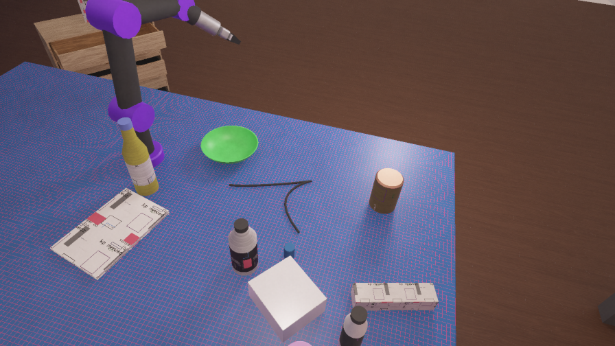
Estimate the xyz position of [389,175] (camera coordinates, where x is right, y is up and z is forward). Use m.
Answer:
(0.214, -0.006, 0.993)

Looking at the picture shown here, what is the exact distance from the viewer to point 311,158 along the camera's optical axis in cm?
118.7

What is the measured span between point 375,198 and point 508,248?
1.139 meters

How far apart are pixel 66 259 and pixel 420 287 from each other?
0.815 m

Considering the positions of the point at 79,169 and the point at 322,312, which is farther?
the point at 79,169

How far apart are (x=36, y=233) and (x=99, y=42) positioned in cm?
154.4

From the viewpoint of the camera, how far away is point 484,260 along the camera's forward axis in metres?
1.747

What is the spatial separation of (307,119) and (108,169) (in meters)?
1.495

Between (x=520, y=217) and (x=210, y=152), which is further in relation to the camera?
(x=520, y=217)

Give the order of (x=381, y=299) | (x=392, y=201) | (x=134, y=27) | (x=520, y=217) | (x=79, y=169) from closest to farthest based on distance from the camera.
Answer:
(x=381, y=299), (x=134, y=27), (x=392, y=201), (x=79, y=169), (x=520, y=217)

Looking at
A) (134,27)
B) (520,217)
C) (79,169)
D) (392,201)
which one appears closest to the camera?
(134,27)

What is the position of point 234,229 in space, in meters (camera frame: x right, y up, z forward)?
(-0.156, -0.121, 0.812)

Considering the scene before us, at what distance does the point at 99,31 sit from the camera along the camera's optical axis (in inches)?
82.22

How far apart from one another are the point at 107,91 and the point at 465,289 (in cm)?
163.5

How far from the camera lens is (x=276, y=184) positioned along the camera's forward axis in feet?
3.582

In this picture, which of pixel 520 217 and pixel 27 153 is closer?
pixel 27 153

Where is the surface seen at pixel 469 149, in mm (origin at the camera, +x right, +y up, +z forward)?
(982, 144, 2313)

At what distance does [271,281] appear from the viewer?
81.4 cm

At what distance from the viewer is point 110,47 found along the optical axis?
2.914 feet

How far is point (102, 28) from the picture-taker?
0.863m

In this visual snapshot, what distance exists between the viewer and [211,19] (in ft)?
4.090

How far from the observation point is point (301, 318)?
2.509ft

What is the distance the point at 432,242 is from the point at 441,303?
167mm
